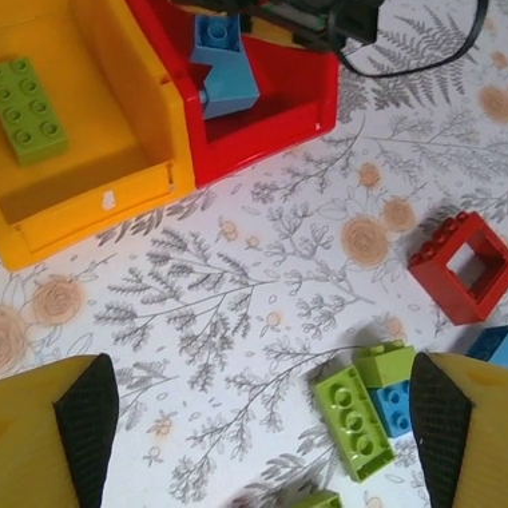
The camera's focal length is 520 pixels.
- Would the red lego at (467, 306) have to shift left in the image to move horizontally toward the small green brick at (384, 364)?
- Yes
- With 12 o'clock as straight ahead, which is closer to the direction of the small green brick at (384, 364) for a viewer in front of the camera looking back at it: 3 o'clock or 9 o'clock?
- 9 o'clock
